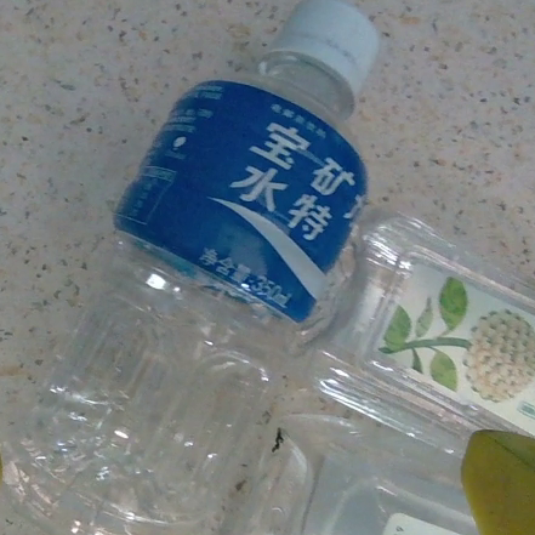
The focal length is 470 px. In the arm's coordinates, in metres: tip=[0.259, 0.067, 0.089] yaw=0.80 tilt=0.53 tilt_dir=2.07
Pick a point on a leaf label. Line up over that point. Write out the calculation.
Leaf label: pixel (478, 353)
Going straight down, the gripper lands at: (194, 379)
Offset right in the picture ≈ 0.072 m
Offset up in the picture ≈ 0.015 m
Picture right, in the arm's axes = (cos(yaw), sin(yaw)) = (cos(0.80), sin(0.80)) = (0.697, 0.717)
Picture up, in the arm's axes = (-sin(yaw), cos(yaw)) = (-0.717, 0.697)
Move = offset right × picture right + offset up × picture up = 0.072 × (0.697, 0.717) + 0.015 × (-0.717, 0.697) = (0.039, 0.062) m
Target = tip + move = (0.259, 0.067) + (0.039, 0.062) = (0.298, 0.129) m
Length of the move = √(0.039² + 0.062²) = 0.073 m
Already lined up (within 0.02 m)? 0.073 ≥ 0.02, so no
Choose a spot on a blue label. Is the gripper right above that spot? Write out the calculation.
Blue label: pixel (223, 231)
Going straight down, the gripper lands at: (194, 379)
Offset right in the picture ≈ 0.001 m
Offset up in the picture ≈ 0.046 m
Picture right, in the arm's axes = (cos(yaw), sin(yaw)) = (cos(0.80), sin(0.80)) = (0.697, 0.717)
Picture up, in the arm's axes = (-sin(yaw), cos(yaw)) = (-0.717, 0.697)
Move = offset right × picture right + offset up × picture up = 0.001 × (0.697, 0.717) + 0.046 × (-0.717, 0.697) = (-0.032, 0.033) m
Target = tip + move = (0.259, 0.067) + (-0.032, 0.033) = (0.227, 0.100) m
Length of the move = √((-0.032)² + 0.033²) = 0.046 m
Lined up (within 0.02 m)? 0.046 ≥ 0.02, so no
